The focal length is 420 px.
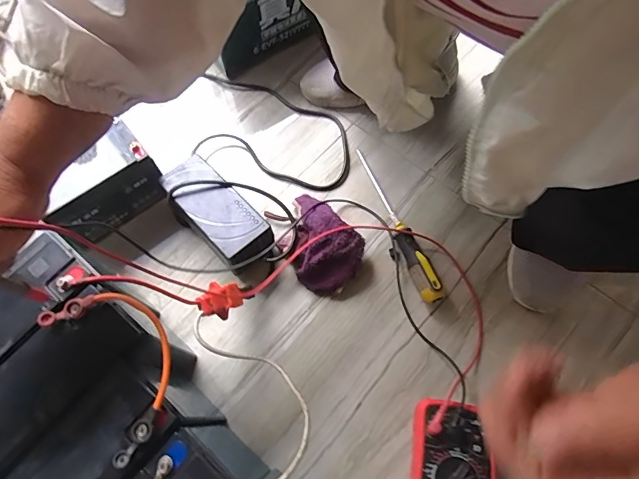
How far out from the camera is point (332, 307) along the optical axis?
21.55 inches

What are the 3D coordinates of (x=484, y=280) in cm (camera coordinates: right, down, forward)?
(22.1, 5.5, 55.8)

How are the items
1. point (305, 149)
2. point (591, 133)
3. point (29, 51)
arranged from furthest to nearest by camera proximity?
1. point (305, 149)
2. point (29, 51)
3. point (591, 133)

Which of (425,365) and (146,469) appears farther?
(425,365)

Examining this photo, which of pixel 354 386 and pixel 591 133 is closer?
pixel 591 133

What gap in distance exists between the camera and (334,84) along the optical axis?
65.1 centimetres

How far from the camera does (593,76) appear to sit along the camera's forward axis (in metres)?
0.191

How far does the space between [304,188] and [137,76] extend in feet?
1.093

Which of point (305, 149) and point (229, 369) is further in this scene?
point (305, 149)

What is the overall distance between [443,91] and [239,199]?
28.6cm

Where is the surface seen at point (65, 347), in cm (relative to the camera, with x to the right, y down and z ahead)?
(-22.4, 9.5, 36.8)

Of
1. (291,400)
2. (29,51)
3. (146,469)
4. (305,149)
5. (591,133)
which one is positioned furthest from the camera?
(305,149)

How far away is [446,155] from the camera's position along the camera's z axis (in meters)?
0.640

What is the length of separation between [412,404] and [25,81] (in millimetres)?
485

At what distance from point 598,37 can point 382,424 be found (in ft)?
1.441

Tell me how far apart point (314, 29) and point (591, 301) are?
0.607 m

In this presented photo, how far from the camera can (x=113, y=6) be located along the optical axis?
0.912 ft

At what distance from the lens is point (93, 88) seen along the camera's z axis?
0.295m

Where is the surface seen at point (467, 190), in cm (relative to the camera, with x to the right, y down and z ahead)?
(10.1, -3.3, 28.5)

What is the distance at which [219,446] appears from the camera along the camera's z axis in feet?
1.579

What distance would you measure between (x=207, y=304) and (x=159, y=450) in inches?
6.30

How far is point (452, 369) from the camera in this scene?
513 millimetres

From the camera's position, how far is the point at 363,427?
491 millimetres
